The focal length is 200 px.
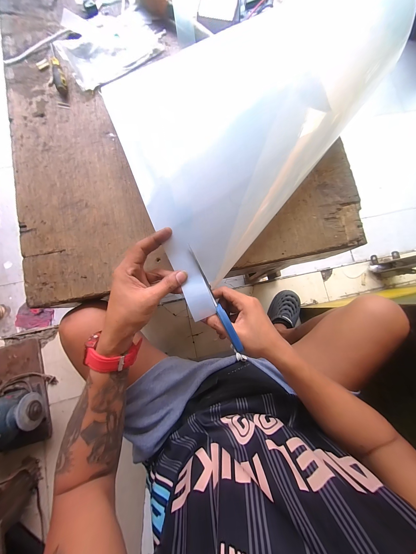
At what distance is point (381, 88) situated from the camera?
1309 mm

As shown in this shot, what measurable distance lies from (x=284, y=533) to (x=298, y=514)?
0.081 feet

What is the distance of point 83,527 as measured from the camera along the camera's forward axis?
0.22 m

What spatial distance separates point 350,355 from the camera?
1.245ft

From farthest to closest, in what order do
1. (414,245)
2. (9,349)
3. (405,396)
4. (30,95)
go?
(414,245), (9,349), (405,396), (30,95)

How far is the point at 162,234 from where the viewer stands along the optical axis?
281 mm

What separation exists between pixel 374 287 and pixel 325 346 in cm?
69.6

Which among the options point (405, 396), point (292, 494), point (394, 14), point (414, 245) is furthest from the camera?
point (414, 245)

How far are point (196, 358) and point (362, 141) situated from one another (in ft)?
5.68

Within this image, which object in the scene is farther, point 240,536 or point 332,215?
point 332,215

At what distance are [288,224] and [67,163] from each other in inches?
17.08

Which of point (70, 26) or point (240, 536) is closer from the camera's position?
point (240, 536)

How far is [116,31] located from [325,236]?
0.59 metres

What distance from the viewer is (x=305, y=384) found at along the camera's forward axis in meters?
0.31

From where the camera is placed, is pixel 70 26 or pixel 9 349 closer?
pixel 70 26

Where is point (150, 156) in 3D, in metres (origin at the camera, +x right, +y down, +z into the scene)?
(-0.094, -0.198, 0.332)

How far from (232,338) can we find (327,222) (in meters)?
0.30

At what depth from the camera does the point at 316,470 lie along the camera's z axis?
23.7 centimetres

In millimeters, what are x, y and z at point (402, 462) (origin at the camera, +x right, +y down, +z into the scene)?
(252, 241, 263)

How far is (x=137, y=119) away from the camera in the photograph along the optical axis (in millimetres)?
350

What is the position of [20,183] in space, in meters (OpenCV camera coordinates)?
(-0.339, -0.170, 0.368)

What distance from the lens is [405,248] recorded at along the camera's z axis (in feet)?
3.67

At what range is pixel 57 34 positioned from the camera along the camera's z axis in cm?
41.1
